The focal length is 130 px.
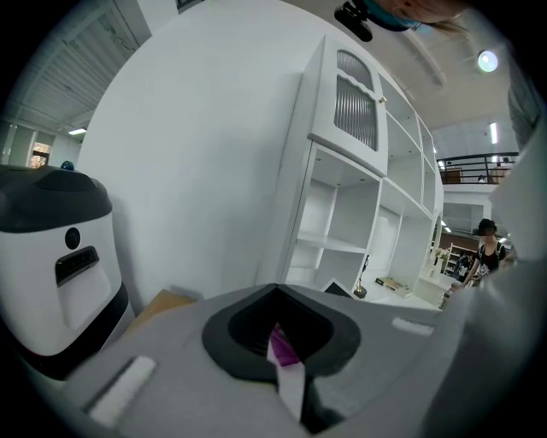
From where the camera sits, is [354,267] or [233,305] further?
[354,267]

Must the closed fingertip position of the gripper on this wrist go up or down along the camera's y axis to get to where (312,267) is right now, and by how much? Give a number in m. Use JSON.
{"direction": "down", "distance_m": 0.175}

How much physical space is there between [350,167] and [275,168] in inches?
11.30

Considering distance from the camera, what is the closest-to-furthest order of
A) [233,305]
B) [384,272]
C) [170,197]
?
1. [233,305]
2. [170,197]
3. [384,272]

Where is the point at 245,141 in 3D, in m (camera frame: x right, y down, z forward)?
(-0.120, -0.319, 0.467)

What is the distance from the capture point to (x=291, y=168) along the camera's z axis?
356 mm

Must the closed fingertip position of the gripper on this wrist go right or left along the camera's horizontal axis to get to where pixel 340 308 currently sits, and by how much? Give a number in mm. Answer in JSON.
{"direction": "right", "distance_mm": 27}

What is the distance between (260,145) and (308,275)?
61.4cm

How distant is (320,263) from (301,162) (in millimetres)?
472

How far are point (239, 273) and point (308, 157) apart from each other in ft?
1.664

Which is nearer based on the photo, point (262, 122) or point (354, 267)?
point (354, 267)

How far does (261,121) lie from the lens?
18.41 inches

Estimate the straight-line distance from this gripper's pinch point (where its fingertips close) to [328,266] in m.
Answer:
0.487

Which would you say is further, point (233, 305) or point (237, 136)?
point (237, 136)

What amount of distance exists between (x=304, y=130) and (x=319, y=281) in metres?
0.599

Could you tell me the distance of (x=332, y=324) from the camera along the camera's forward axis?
0.149ft

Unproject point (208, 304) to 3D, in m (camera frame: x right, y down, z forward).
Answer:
(-0.040, 0.049, 0.063)

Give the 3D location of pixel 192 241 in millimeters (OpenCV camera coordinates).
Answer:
(-338, 87, 472)

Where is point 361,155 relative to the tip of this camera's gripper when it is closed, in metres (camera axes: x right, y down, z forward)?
(0.234, -0.236, 0.189)

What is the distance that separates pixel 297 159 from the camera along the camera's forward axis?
313 millimetres

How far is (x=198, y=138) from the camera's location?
427mm

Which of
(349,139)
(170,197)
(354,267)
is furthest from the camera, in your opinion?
(170,197)

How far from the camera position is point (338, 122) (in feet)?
0.910

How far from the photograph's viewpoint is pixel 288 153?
414mm

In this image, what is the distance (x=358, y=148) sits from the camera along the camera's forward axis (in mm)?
295

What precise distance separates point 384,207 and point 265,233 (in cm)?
76.7

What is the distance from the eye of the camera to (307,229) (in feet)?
1.872
